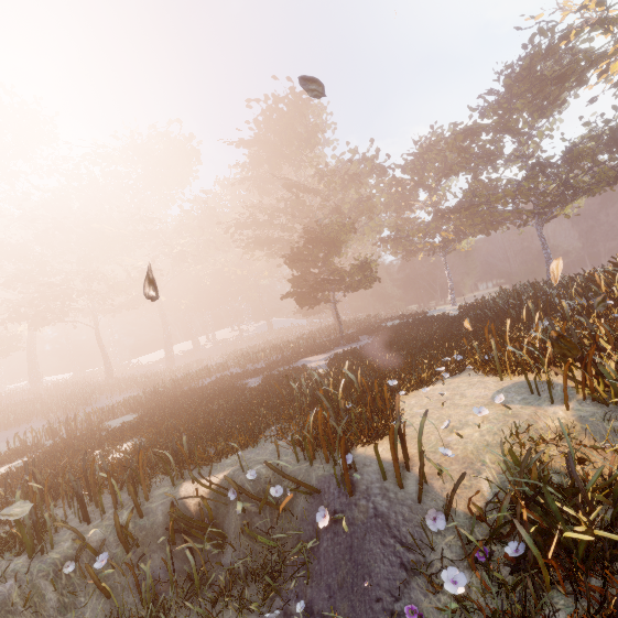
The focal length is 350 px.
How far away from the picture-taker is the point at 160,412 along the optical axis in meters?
16.0

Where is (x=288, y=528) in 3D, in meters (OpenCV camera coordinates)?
(-0.37, 3.80, 6.25)

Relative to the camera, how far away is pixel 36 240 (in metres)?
41.4

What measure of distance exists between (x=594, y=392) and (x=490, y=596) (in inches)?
167

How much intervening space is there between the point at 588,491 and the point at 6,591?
827cm

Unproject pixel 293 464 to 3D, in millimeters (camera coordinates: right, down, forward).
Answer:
(-310, 3081, 7129)

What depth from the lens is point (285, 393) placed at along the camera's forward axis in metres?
13.1

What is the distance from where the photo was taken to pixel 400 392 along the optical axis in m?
8.57

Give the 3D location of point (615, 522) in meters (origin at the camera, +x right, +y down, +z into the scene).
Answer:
(3.54, 2.46, 4.15)

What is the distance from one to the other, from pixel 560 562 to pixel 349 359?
38.6ft

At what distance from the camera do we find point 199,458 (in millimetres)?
8922

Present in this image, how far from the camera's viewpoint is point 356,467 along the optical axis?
19.6 ft

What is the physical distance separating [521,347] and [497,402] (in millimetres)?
4441

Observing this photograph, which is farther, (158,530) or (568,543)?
(158,530)

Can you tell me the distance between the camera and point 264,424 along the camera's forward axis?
9.53 m

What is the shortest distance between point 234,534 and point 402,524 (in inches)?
125

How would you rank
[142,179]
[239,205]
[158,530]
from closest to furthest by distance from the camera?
[158,530]
[142,179]
[239,205]

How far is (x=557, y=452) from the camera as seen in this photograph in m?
5.70

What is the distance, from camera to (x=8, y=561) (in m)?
6.37

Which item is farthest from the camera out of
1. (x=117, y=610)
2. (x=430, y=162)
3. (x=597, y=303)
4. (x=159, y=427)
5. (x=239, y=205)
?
(x=239, y=205)

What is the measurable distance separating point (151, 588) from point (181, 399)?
13409mm

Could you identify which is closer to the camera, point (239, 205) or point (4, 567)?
point (4, 567)

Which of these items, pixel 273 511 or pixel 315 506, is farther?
pixel 273 511
